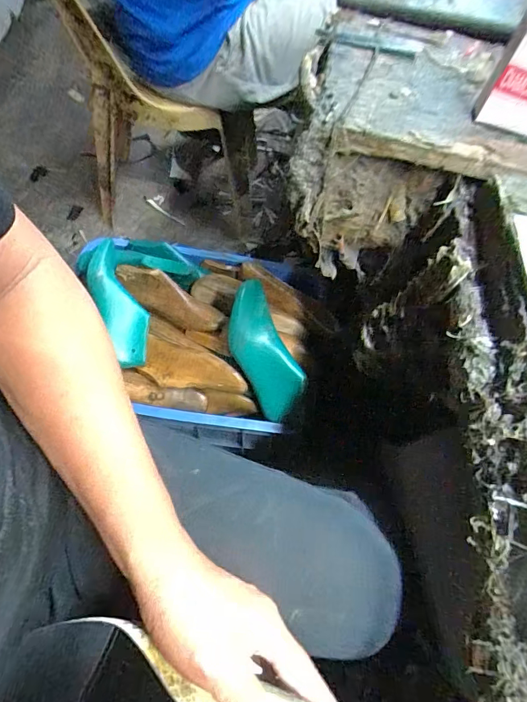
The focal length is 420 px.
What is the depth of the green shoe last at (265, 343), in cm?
66.6
